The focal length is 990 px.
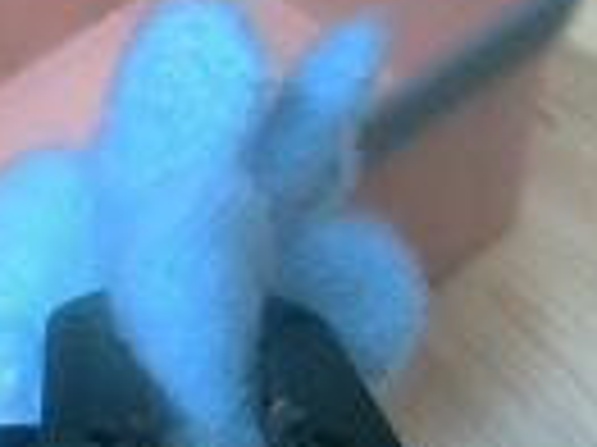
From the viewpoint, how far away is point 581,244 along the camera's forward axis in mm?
297

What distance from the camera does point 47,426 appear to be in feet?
0.249

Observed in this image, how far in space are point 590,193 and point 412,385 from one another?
8.0 centimetres

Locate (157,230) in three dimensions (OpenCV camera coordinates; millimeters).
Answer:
(-13, 1, 94)

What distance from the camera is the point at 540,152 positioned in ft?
1.047

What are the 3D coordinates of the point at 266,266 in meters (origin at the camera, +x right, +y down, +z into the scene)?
(-0.003, 0.004, 0.099)

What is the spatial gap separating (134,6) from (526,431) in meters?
0.221

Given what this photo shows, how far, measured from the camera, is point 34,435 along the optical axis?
3.32 inches

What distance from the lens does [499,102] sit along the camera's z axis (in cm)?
24.8

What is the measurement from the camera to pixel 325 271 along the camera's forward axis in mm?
119

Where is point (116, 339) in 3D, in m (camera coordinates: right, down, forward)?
(-0.017, 0.011, 0.091)

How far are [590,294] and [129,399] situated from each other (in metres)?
0.222

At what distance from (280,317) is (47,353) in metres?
0.024

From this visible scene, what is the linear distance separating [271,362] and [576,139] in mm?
248

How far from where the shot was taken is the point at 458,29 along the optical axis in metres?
0.304

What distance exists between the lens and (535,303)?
285mm

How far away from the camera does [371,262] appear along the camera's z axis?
122 mm

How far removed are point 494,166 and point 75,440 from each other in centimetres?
20.7
